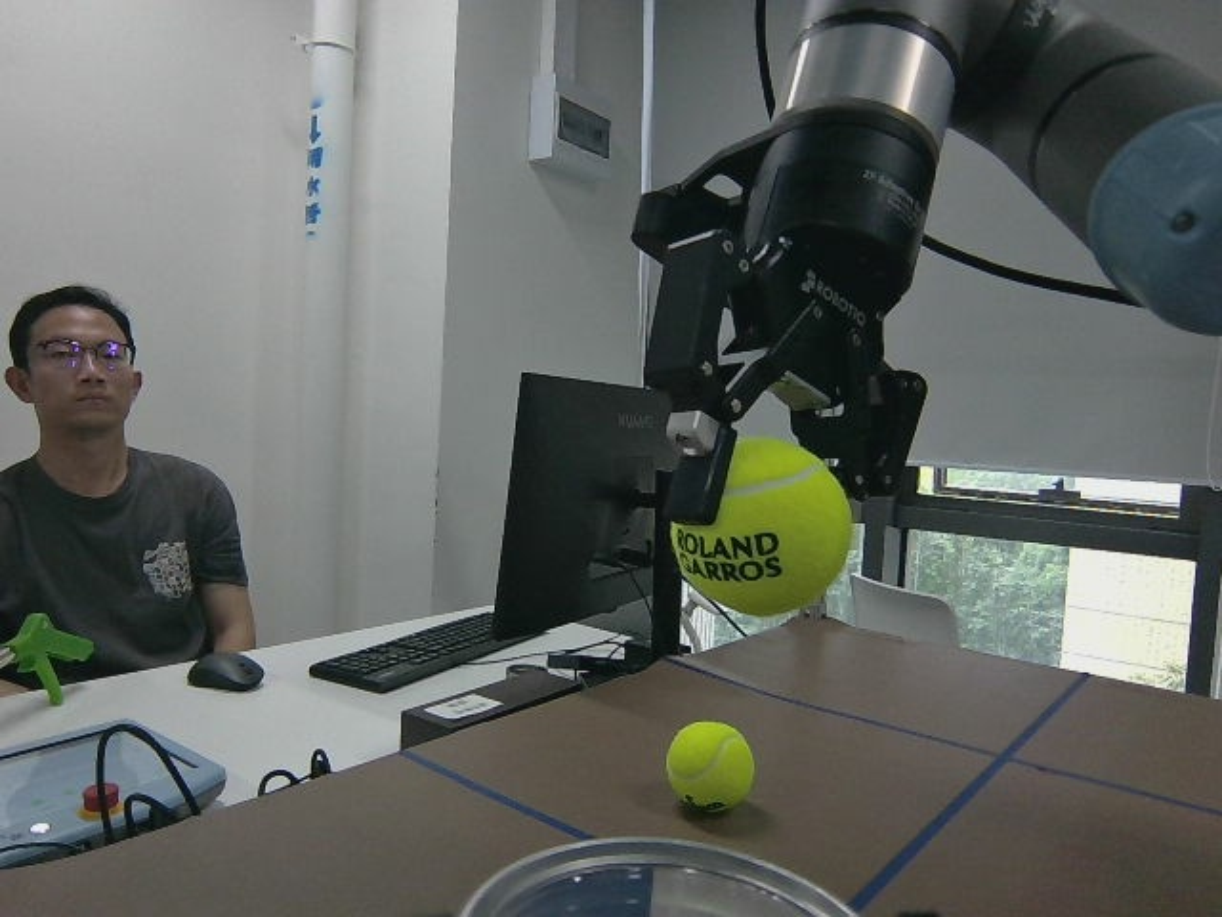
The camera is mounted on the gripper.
the ball at 770,554 real width:
6.8 cm
the monitor at 583,543 depth (from camera):
117.7 cm
the ball at 770,554 distance to camera:
33.7 cm
